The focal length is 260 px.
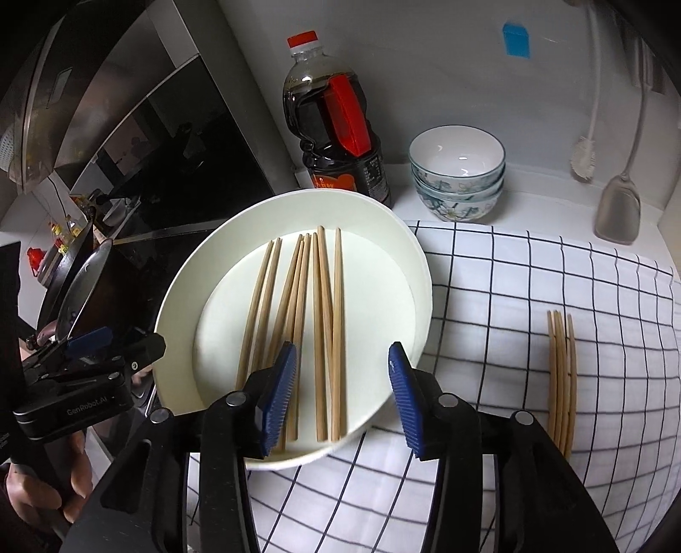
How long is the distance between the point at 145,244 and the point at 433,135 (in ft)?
2.335

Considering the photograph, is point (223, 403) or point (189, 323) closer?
point (223, 403)

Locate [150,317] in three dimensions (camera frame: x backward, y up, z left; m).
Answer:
(-0.301, -0.040, 0.274)

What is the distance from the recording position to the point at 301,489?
0.611 ft

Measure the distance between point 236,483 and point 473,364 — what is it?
0.738 feet

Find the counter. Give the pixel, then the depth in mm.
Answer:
(532, 204), 295 mm

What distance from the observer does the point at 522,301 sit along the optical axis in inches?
8.99

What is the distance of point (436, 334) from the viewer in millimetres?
240

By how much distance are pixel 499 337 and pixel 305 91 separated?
315mm

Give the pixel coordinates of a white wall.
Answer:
(426,55)

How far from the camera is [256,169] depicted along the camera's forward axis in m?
0.334

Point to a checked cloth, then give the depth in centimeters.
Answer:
(532, 298), 22.6 centimeters

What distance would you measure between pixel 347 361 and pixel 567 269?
0.879 ft

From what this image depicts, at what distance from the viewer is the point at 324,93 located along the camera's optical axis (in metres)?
0.209

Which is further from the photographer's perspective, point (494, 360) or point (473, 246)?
point (473, 246)

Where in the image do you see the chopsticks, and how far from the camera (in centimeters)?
(317, 323), 24.9 centimeters

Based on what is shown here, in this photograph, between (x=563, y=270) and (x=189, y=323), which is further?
(x=189, y=323)

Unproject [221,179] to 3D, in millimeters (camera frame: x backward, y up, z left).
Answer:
(-362, 177, 193)

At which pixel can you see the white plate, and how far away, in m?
[419,272], 0.202 m

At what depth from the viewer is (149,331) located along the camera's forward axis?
0.286 metres

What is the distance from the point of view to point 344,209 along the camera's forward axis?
284mm

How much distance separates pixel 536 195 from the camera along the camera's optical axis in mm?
300
